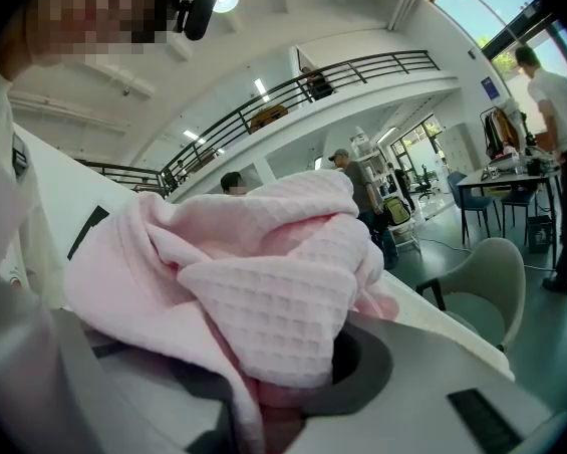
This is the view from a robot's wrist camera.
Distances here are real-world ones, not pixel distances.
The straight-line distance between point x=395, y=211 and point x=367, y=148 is 1.42 meters.
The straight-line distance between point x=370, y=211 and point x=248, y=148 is 2.45 meters.
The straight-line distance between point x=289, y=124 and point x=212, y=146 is 1.92 meters.
